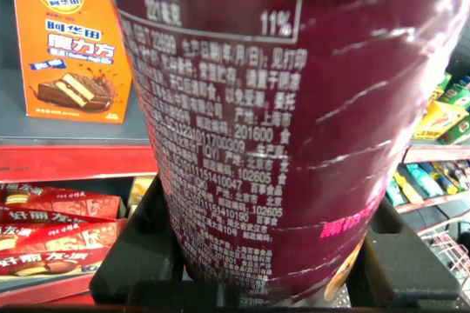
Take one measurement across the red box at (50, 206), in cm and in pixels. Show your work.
True size ≈ 6.4 cm
Edge pixels: (50, 187), (50, 222)
Size in the image = 222 − 187 = 35 px
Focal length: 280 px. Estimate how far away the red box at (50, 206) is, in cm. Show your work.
Distance from the camera = focal length × true size ÷ size in the image = 280 × 6.4 ÷ 35 = 51.2 cm
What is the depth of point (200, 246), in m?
0.072
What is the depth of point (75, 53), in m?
0.275
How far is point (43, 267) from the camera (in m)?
0.494
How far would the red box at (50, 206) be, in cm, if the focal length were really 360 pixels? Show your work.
Distance from the camera = focal length × true size ÷ size in the image = 360 × 6.4 ÷ 35 = 65.8 cm
